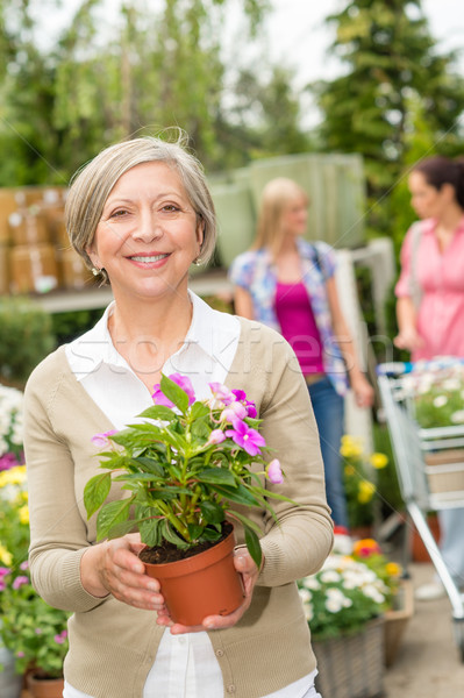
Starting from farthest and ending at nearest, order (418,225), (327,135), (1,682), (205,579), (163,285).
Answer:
(327,135) → (418,225) → (1,682) → (163,285) → (205,579)

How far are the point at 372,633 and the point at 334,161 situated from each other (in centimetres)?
457

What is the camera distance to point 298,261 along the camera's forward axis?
3.43 m

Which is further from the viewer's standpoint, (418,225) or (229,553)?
(418,225)

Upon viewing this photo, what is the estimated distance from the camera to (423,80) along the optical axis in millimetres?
13773

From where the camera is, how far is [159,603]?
3.49ft

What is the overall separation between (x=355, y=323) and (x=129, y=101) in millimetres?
2215

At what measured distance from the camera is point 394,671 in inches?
120

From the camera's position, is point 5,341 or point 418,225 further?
point 5,341

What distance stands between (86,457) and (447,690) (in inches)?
83.0

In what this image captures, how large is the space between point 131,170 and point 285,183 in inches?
94.6

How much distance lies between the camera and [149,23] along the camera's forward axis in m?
5.85

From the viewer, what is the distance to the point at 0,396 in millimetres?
3104

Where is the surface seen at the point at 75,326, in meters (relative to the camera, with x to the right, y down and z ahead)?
(-1.58, -0.23, 9.03)

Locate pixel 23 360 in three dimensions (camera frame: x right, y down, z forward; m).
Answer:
(-1.52, 0.08, 6.56)

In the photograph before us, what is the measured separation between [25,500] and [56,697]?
0.51 m

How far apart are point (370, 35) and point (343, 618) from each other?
1257 centimetres

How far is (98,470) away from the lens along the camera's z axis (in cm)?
120

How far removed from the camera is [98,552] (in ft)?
3.59

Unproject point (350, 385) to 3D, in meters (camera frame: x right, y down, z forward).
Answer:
(0.49, 0.15, 3.71)

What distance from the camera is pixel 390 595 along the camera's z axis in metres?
2.95

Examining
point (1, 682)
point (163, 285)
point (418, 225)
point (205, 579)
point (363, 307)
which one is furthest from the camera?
point (363, 307)

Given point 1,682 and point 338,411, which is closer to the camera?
point 1,682
